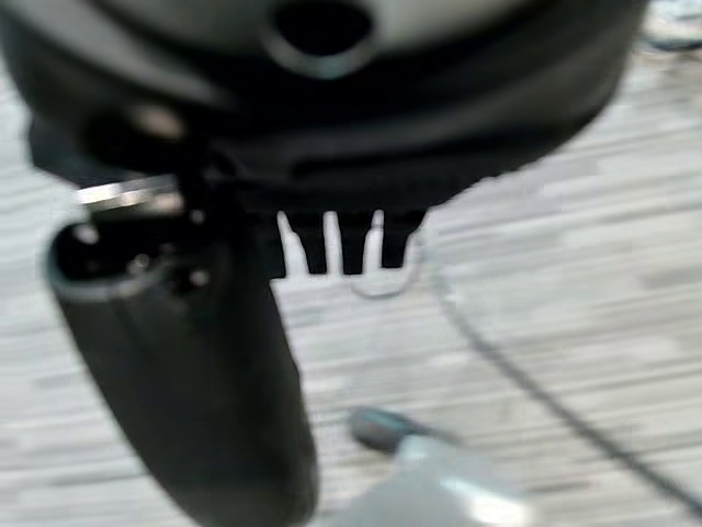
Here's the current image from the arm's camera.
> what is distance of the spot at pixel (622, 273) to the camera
That's 64.2 cm.
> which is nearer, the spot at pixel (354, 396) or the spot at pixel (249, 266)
Pretty sure it's the spot at pixel (249, 266).
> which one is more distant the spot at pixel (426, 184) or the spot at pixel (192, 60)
The spot at pixel (426, 184) is deeper.
